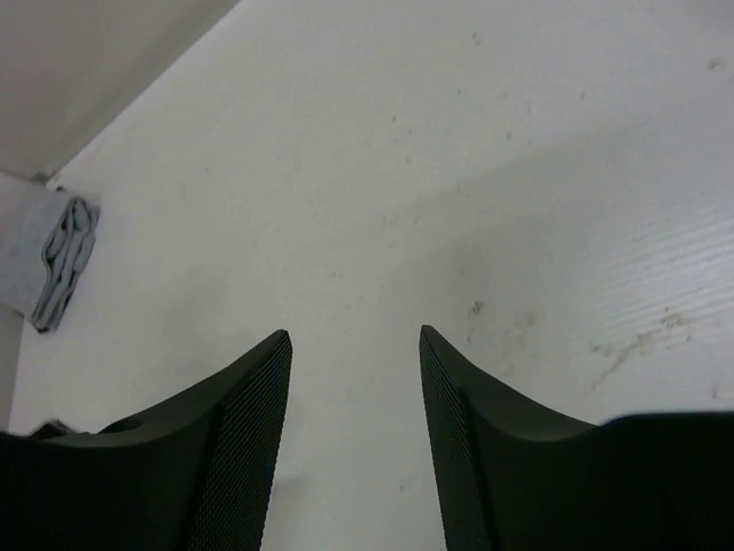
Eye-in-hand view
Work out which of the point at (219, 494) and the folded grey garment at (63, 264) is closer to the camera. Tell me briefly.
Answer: That's the point at (219, 494).
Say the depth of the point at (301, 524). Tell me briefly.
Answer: Depth: 30.6 centimeters.
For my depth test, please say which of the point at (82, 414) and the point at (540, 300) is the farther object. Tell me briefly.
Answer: the point at (82, 414)
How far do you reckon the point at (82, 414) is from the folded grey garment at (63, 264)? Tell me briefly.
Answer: Just about 20.1 centimeters.
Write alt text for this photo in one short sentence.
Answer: An open black gripper over a stained white surface, with folded grey fabric near the left edge.
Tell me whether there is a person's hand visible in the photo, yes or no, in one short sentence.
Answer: No, there is no person's hand visible.
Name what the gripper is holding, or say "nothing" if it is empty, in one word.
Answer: Nothing
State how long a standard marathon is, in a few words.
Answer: About 42.2 kilometres
